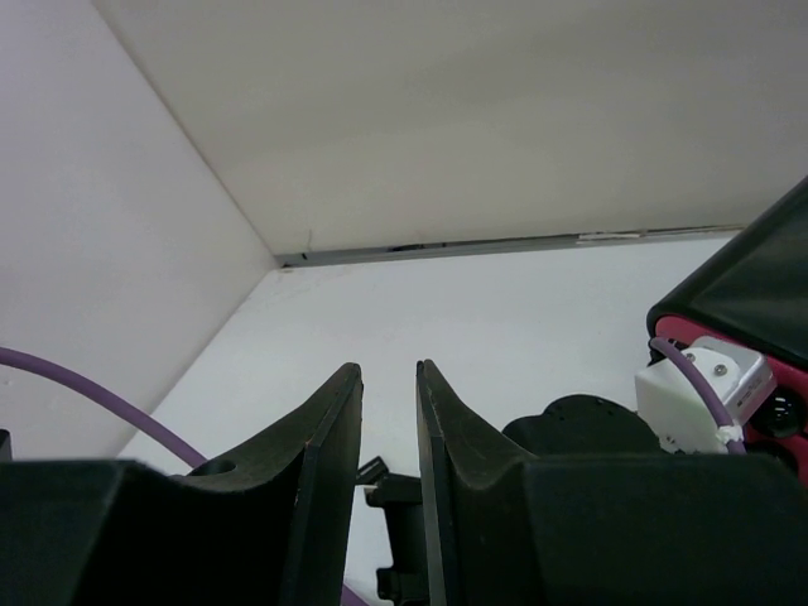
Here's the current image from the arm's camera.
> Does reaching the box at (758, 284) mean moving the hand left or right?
right
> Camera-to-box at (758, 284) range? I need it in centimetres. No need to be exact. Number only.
31
